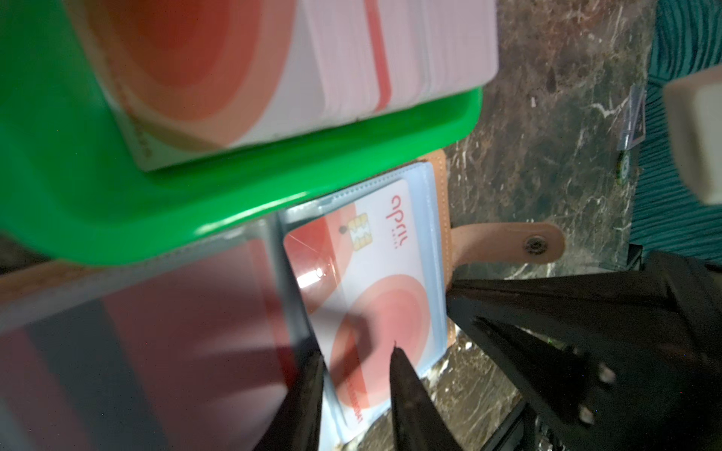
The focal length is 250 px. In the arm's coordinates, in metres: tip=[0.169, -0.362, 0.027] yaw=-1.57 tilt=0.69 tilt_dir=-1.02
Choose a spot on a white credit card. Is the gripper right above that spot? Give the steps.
White credit card: at (375, 297)
Spot straight below the gripper: (349, 357)
Offset right in the image ≈ 0.012 m
Offset up in the image ≈ 0.020 m
Image right, in the arm's axes = (cos(yaw), sin(yaw)) = (cos(-1.57), sin(-1.57)) = (0.001, -1.000)
Image up, in the arm's axes = (-sin(yaw), cos(yaw)) = (1.000, 0.001)
Move = offset right × image right + offset up × image up = 0.012 × (0.001, -1.000) + 0.020 × (1.000, 0.001) = (0.020, -0.012) m
New position = tip + move = (0.169, -0.362) + (0.020, -0.012) = (0.189, -0.374) m
Distance to move = √(0.020² + (-0.012)²) = 0.023 m
Lined up (within 0.02 m)? 0.023 ≥ 0.02, so no
